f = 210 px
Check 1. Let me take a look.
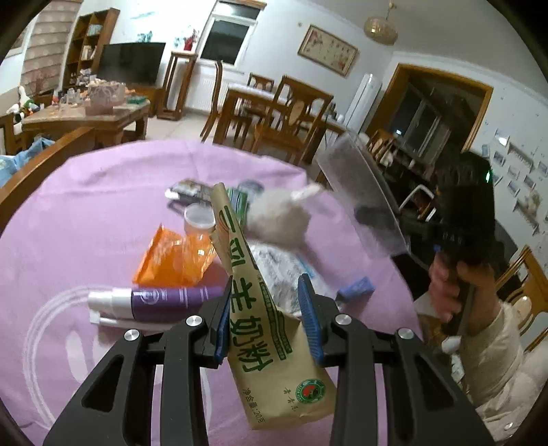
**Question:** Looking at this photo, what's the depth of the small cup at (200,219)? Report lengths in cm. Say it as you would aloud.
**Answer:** Twenty centimetres

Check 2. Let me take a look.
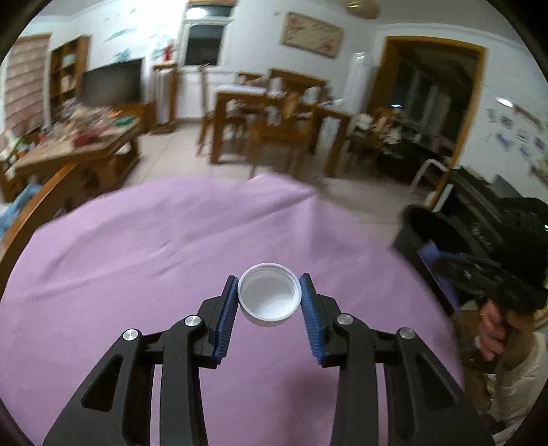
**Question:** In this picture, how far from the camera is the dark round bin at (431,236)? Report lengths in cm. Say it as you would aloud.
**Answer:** Forty-four centimetres

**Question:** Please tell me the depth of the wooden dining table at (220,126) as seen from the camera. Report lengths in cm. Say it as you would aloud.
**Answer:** One hundred seventy-nine centimetres

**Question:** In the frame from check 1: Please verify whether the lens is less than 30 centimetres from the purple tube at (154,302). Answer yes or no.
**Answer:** Yes

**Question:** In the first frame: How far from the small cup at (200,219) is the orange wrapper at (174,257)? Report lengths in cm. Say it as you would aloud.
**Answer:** Five centimetres

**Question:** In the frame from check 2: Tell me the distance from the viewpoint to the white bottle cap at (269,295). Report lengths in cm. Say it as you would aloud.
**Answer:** Eleven centimetres

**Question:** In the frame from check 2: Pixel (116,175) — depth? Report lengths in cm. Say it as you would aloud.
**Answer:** One hundred forty-one centimetres

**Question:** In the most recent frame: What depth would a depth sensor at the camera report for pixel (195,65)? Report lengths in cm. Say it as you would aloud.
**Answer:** Two hundred forty-seven centimetres

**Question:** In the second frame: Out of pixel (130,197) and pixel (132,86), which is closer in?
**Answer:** Pixel (130,197)

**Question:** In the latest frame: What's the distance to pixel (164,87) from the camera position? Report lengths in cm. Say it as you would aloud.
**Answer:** Two hundred thirty-five centimetres

